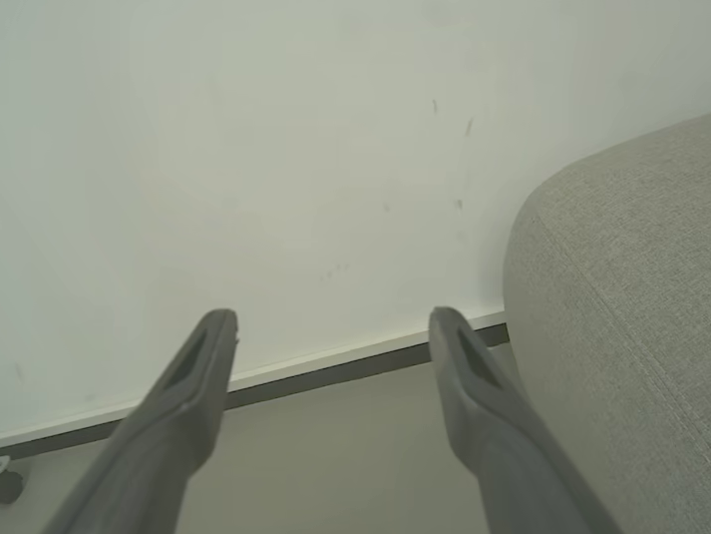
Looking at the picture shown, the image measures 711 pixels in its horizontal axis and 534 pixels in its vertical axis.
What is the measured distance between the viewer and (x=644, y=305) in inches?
11.53

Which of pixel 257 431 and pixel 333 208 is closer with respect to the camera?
pixel 333 208

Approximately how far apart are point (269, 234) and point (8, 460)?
27.09 inches

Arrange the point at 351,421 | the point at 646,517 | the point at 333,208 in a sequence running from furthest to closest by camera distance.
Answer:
the point at 351,421, the point at 333,208, the point at 646,517

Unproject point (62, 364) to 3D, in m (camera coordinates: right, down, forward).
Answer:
(-0.493, 0.163, 0.789)

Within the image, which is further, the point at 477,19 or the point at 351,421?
the point at 351,421

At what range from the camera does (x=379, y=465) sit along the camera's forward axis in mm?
636

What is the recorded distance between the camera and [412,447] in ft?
2.11

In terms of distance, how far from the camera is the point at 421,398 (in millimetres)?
706

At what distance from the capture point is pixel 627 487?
265mm

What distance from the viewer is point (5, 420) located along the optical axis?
2.855 feet

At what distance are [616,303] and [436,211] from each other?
1.115ft

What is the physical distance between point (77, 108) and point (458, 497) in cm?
64.7

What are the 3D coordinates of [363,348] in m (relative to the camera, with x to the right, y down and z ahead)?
(0.012, 0.126, 0.741)

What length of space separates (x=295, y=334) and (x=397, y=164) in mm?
305

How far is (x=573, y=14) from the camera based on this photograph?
1.693 feet

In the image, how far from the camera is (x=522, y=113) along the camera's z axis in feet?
1.86

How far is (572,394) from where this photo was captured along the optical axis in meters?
0.34

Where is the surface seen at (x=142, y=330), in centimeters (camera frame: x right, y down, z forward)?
(-33.4, 9.9, 74.6)

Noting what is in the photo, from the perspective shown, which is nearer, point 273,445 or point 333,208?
point 333,208

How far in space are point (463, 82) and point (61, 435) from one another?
914 millimetres

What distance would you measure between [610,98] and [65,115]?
630 millimetres

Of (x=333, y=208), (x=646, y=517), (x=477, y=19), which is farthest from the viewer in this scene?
(x=333, y=208)
